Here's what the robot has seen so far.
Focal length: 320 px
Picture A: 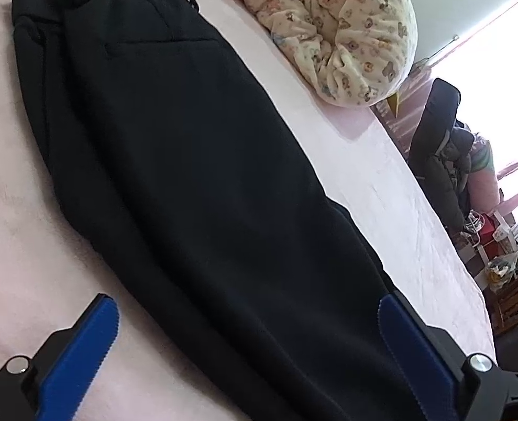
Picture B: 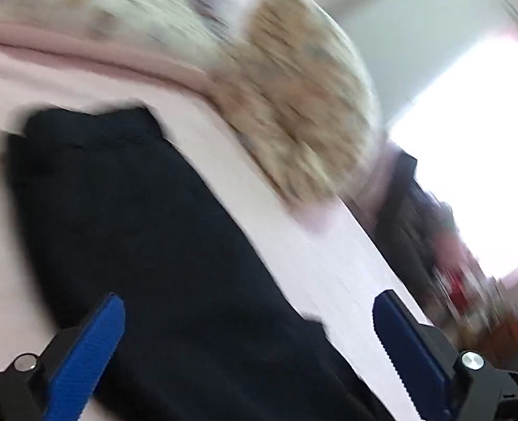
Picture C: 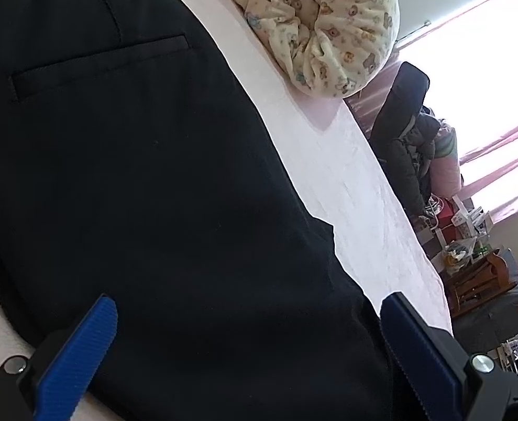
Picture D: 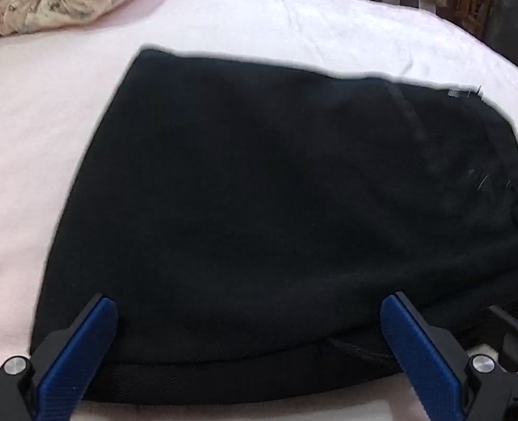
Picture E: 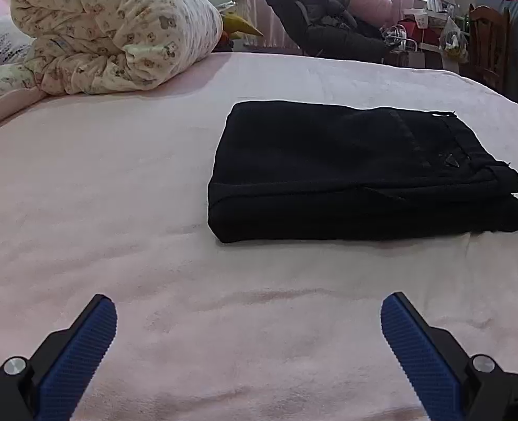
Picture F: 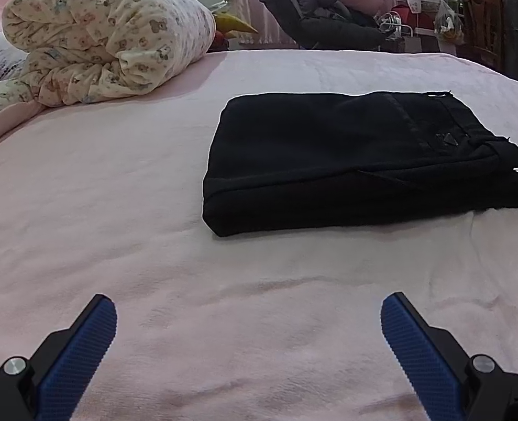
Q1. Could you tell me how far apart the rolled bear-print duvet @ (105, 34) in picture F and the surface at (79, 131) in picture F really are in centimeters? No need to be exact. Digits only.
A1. 27

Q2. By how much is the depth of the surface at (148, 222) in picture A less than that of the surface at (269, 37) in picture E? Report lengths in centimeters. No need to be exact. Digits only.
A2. 197

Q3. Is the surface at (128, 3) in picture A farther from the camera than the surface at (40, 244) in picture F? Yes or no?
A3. no

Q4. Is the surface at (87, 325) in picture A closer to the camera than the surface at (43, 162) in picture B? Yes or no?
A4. yes

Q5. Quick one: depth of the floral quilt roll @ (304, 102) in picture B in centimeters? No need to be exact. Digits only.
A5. 66

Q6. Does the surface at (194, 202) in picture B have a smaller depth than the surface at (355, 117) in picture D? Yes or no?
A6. no

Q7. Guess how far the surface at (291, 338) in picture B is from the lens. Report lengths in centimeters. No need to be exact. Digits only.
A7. 29

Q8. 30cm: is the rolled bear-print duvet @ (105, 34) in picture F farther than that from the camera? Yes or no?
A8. yes

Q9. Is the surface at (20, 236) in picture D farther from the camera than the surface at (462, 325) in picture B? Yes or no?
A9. no

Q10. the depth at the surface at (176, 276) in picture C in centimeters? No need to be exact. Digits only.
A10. 14

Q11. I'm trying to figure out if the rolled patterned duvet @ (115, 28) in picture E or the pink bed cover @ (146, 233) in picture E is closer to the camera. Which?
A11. pink bed cover

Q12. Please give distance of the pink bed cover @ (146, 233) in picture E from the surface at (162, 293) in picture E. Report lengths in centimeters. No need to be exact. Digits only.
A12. 7

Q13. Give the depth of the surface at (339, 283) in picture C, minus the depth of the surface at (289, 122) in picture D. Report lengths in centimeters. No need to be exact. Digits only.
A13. 10

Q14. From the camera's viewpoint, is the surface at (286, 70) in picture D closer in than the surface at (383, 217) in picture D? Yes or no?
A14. no

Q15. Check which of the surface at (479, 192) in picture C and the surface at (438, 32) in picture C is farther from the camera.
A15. surface at (479, 192) in picture C

